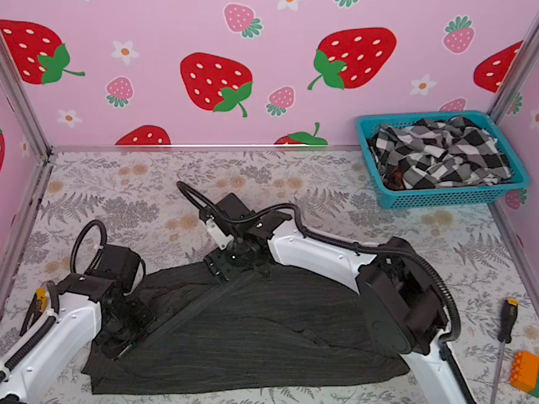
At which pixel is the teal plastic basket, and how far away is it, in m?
(366, 125), 1.158 m
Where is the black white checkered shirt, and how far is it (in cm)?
(412, 155), 107.9 cm
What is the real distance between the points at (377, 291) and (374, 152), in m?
0.608
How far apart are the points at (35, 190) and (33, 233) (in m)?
0.185
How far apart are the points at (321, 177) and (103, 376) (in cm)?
68.7
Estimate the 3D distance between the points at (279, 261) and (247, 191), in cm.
43.9
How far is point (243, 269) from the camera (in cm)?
89.2
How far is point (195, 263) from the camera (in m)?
1.014
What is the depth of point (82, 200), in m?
1.131
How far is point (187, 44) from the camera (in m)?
1.041
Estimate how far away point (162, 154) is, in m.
1.231
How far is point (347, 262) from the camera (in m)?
0.604
